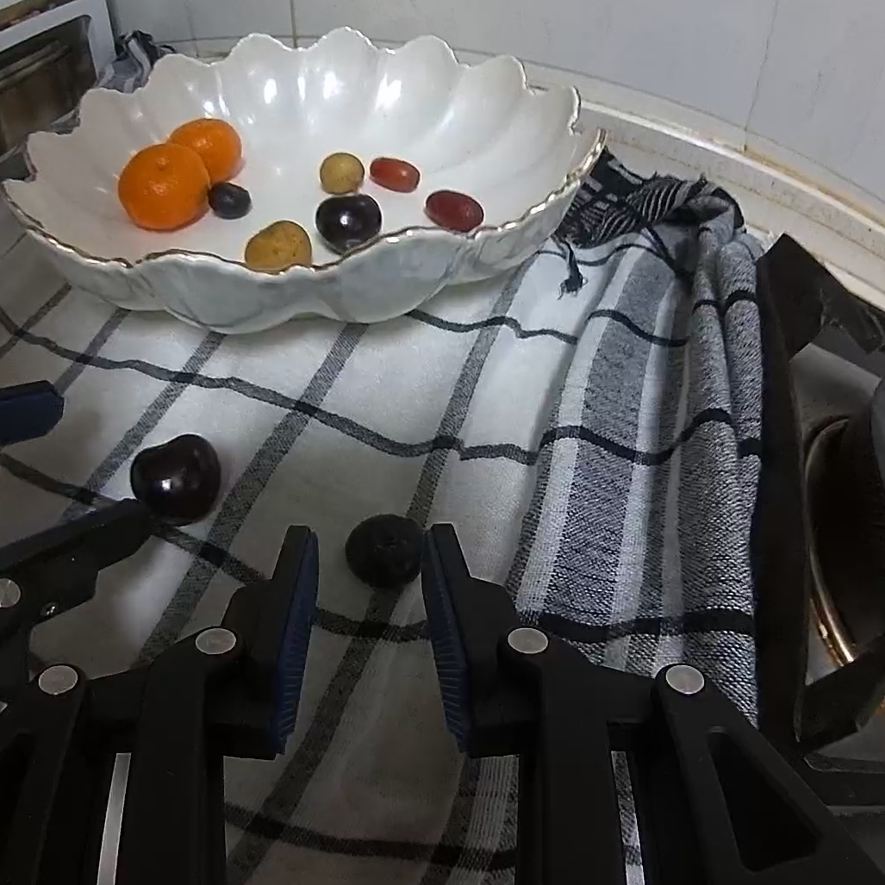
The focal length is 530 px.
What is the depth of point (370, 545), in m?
0.146
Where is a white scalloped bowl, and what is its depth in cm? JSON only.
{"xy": [478, 133], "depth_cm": 28.4}
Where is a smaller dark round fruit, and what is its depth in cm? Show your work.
Pixel: (177, 479)
Opposite edges: (164, 444), (192, 522)
Size in the image = sqrt((192 - 164)^2 + (522 - 444)^2) = 83 px
True size ≈ 2.5 cm
Depth = focal length * true size / size in the image = 530 * 2.5 / 83 = 16.0 cm
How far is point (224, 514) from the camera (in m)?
0.161
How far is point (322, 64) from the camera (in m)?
0.312
